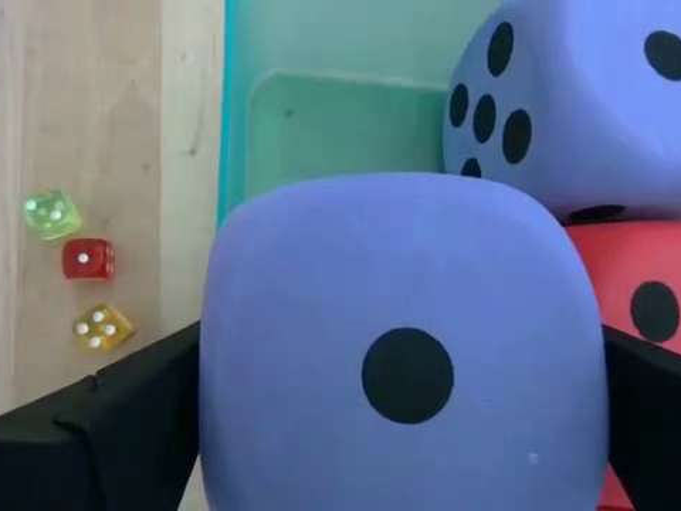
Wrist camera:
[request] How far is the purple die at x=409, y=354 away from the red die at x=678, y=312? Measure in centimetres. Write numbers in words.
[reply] nine centimetres
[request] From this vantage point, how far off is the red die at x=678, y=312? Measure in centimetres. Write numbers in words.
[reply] twelve centimetres
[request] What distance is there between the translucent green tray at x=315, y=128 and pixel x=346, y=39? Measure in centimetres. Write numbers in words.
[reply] four centimetres
